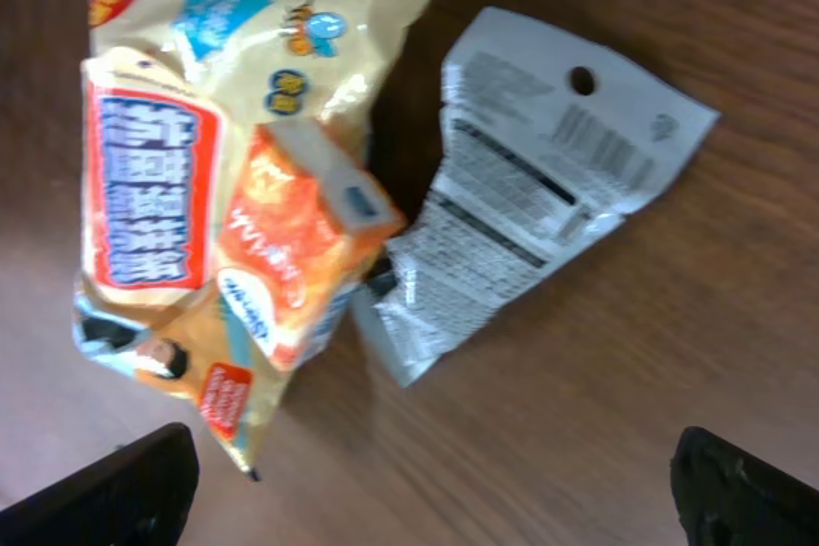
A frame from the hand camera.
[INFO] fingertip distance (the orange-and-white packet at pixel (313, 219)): 8 centimeters
